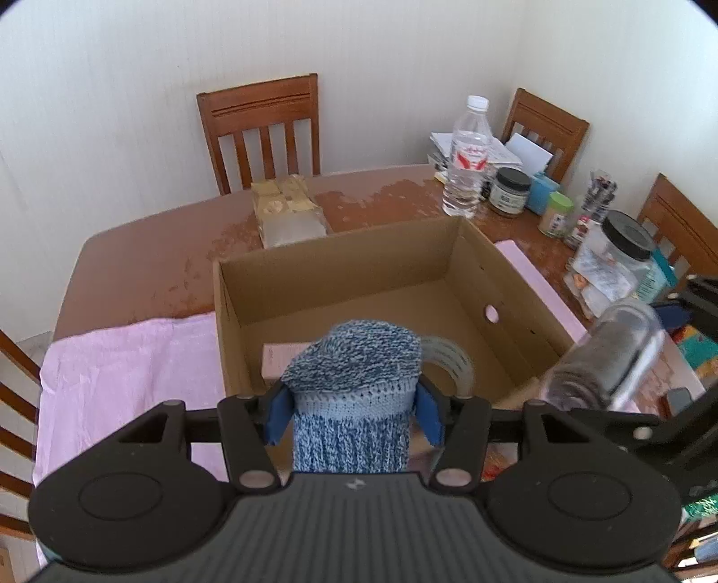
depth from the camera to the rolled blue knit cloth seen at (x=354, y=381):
120 millimetres
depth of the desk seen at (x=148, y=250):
478 millimetres
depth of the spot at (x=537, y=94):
1023 millimetres
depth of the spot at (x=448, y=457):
68 millimetres
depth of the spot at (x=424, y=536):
44 millimetres
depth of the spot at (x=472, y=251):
371 millimetres
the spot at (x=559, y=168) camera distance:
1012 millimetres
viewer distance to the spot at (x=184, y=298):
411 millimetres
